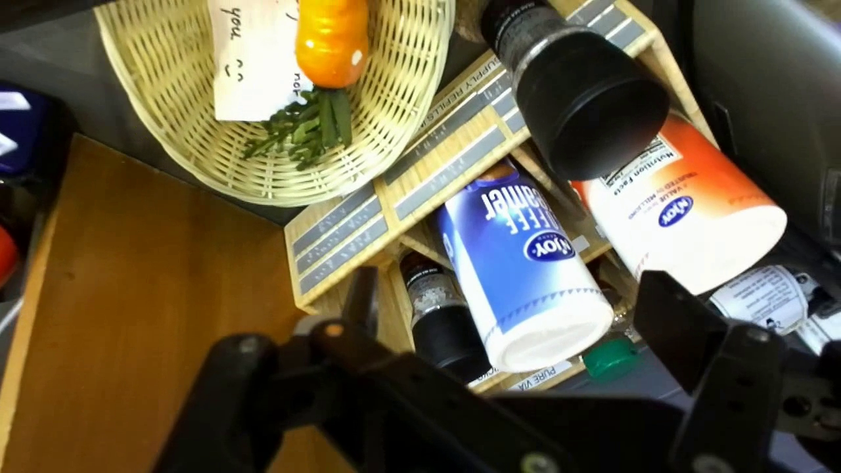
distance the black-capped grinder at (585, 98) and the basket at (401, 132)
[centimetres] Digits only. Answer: 13.6
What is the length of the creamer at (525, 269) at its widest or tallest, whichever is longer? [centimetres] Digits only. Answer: 12.6
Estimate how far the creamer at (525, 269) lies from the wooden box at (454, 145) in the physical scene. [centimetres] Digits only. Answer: 10.3
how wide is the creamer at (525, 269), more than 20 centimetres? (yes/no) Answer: No.
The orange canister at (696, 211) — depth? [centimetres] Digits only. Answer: 23.6
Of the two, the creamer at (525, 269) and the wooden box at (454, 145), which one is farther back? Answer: wooden box
